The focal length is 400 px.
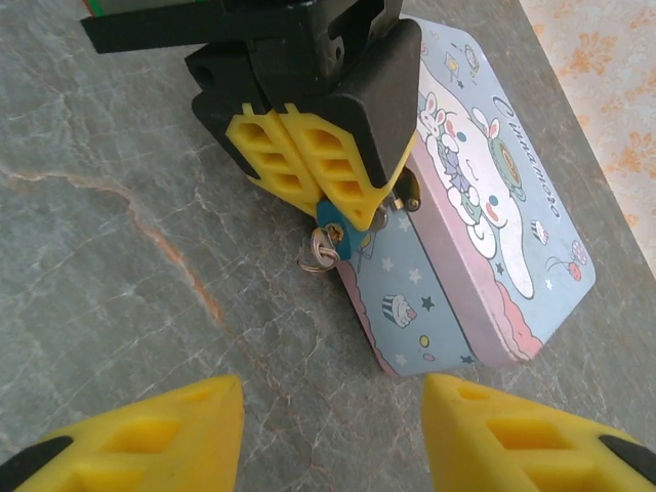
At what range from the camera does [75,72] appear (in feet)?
0.625

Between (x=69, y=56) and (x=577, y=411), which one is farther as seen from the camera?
(x=577, y=411)

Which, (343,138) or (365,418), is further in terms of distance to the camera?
(365,418)

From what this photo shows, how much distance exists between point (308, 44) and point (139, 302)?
13.6cm

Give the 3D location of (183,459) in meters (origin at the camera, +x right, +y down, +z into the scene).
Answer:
(-0.022, 0.033, 0.060)

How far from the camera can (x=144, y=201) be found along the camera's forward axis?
0.616 ft

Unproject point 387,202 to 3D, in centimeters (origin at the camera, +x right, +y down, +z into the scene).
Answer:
(2.5, -1.8, 17.8)

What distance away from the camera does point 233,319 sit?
0.629 feet

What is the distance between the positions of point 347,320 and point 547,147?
0.340 meters

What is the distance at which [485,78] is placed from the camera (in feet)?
0.792

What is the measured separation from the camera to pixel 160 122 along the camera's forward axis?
205mm

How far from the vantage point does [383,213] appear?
175mm

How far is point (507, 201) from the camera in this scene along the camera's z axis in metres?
0.201

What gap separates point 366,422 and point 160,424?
160mm

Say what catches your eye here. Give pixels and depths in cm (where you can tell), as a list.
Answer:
- small silver ring (319,253)
- padlock (334,237): 14.9 cm
- pastel blue-and-pink square tin (492,226): 18.4 cm

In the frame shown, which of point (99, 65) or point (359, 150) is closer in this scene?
point (359, 150)

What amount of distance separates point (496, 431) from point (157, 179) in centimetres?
18.0

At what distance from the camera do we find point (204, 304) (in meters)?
0.187
